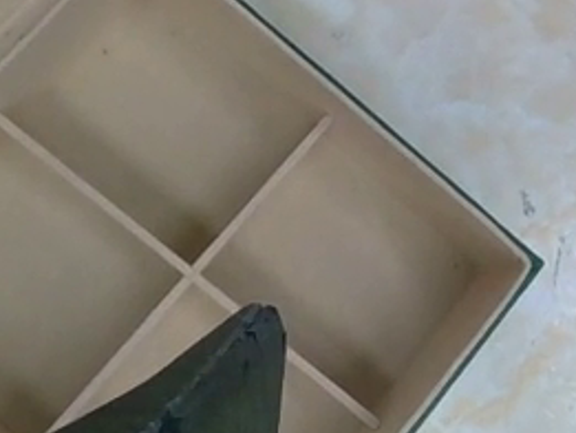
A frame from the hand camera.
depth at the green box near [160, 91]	0.354 meters
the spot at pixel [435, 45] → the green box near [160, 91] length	0.106 meters
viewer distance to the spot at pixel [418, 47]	0.368 meters
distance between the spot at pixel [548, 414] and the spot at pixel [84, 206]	0.188 meters
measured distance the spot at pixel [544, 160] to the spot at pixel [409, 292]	0.076 meters
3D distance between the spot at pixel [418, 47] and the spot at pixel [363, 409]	0.141 meters
